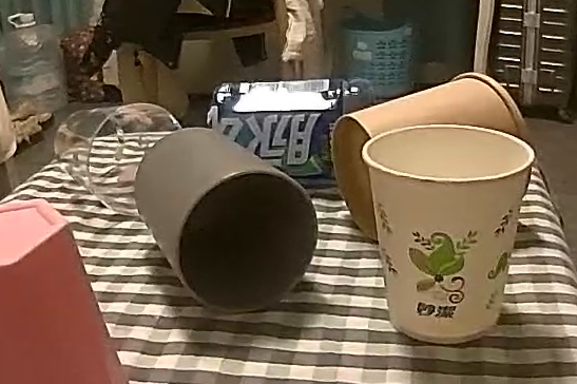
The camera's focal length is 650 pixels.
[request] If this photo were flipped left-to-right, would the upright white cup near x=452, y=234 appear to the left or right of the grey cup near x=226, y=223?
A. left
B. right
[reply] A.
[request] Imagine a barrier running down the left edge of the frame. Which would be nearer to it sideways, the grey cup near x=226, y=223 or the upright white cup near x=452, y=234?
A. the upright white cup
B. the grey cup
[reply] B.
